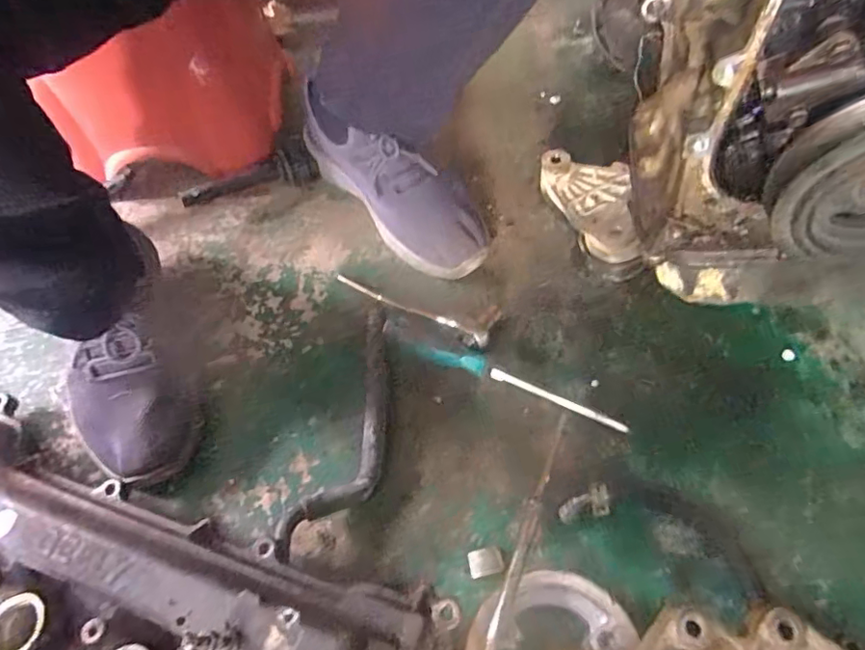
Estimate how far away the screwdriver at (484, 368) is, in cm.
49.4
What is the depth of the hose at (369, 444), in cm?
47.5
